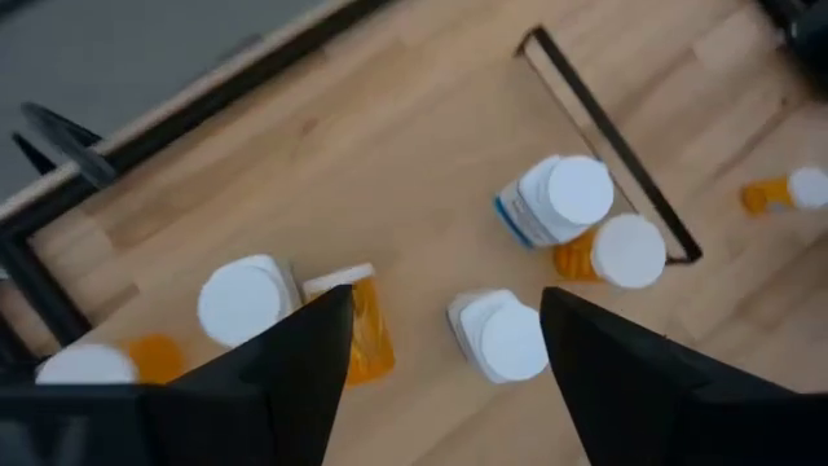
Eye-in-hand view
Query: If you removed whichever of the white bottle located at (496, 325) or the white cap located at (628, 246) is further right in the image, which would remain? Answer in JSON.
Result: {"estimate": "the white bottle"}
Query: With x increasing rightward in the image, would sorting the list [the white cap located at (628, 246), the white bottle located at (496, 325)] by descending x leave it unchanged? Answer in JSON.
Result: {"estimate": "yes"}
